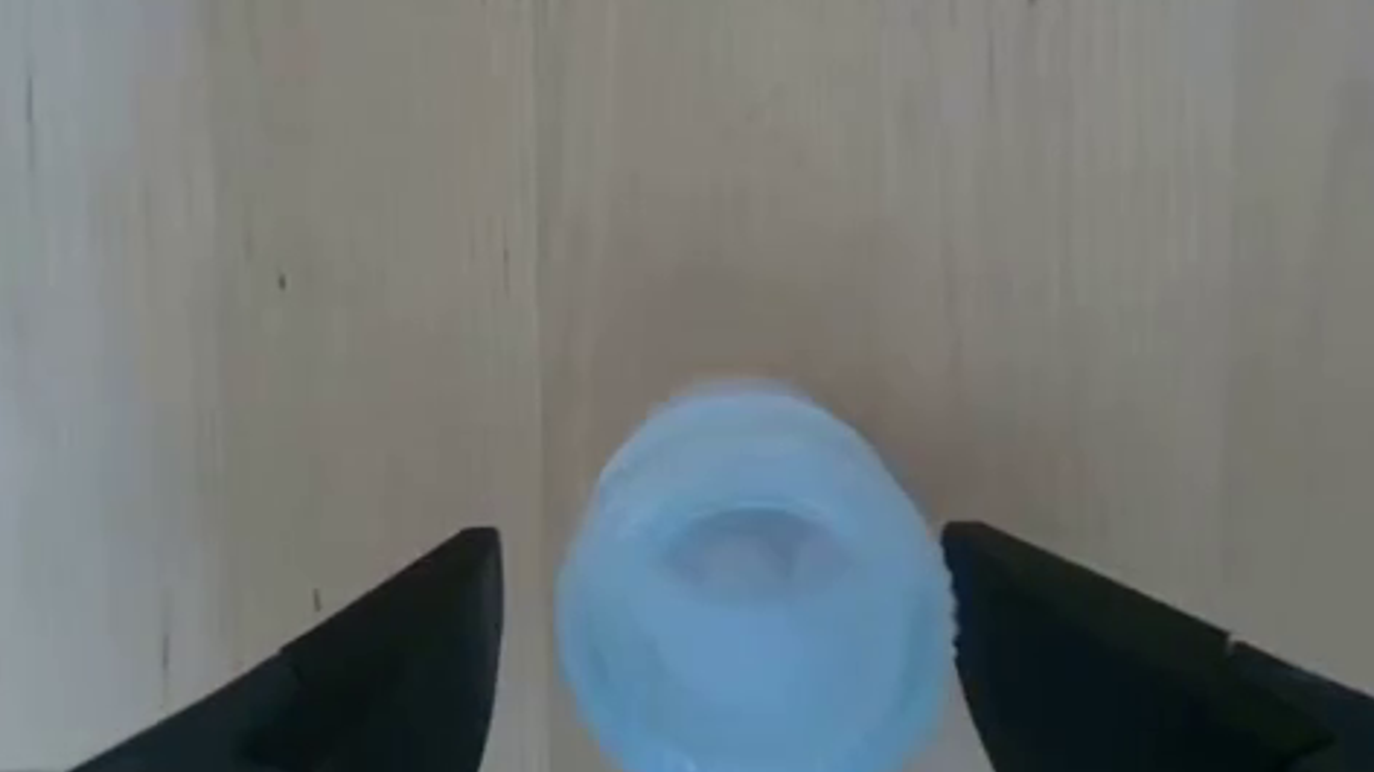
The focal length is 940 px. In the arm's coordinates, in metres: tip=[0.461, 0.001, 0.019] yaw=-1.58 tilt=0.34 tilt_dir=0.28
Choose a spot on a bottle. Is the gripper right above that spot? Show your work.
Bottle: at (804, 700)
Going straight down, the gripper lands at: (740, 564)
Gap right in the picture: about 0.006 m
Gap up in the picture: about -0.012 m
Picture right, in the arm's axes = (cos(yaw), sin(yaw)) = (cos(-1.58), sin(-1.58)) = (-0.009, -1.000)
Picture up, in the arm's axes = (-sin(yaw), cos(yaw)) = (1.000, -0.009)
Move = gap right * picture right + gap up * picture up = 0.006 * (-0.009, -1.000) + (-0.012) * (1.000, -0.009) = (-0.012, -0.006) m
Target = tip + move = (0.461, 0.001) + (-0.012, -0.006) = (0.449, -0.005) m
Length of the move = sqrt((-0.012)^2 + (-0.006)^2) = 0.013 m
Lined up (within 0.02 m)? 0.013 < 0.02, so yes
